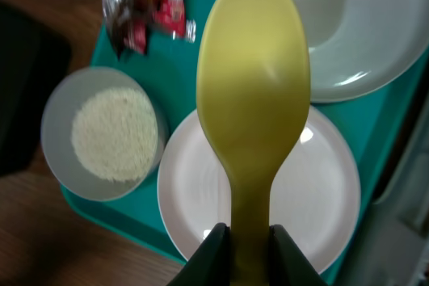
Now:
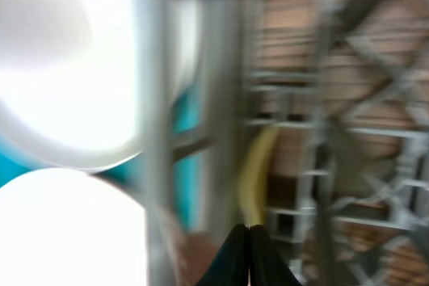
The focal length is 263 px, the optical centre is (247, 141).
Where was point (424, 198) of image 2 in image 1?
out of view
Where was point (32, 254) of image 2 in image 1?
[200, 159]
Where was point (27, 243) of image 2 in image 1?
[201, 148]
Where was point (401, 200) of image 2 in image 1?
out of view
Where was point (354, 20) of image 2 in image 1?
out of view
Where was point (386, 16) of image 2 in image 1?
out of view
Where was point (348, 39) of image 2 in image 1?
out of view
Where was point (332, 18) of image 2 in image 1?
out of view
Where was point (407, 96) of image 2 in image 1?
out of view
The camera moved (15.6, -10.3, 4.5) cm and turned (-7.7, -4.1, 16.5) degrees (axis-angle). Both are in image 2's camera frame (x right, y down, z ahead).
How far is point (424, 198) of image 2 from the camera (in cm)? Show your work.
Same point in image 1: out of view, so can't triangulate
Estimated depth ≈ 14.1 cm
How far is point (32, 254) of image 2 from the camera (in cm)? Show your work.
Same point in image 1: (200, 159)
Lens distortion: small
With the camera's turn undone = (200, 159) rotated by (7.7, 4.1, -16.5) degrees = (221, 134)
Parallax in x = 221 - 32 = 189 px
Pixels from centre = 221 - 247 = -26 px
Depth = (focal length × move right - pixels from centre × move ahead) / parallax = (263 × 15.6 - (-26) × 4.5) / 189 = (4102.8 - (-117)) / 189 = 4219.8 / 189 = 22.3 cm
